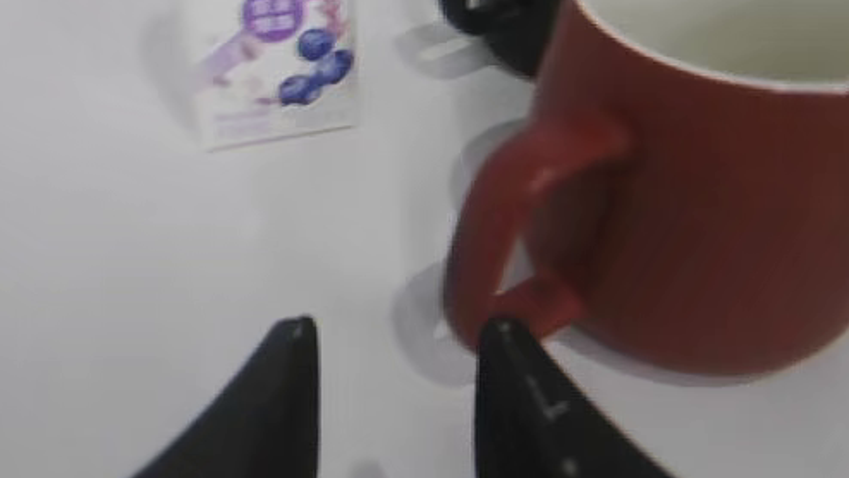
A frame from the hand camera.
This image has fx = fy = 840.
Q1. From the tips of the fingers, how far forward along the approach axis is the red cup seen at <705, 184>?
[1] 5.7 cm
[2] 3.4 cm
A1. 1

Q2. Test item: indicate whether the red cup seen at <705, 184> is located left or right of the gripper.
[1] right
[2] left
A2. 1

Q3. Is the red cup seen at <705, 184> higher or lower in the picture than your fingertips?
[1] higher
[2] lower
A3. 1

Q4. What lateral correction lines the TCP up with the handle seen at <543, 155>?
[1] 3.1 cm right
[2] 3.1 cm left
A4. 1

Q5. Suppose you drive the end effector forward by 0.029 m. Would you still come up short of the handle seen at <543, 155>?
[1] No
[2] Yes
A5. 2

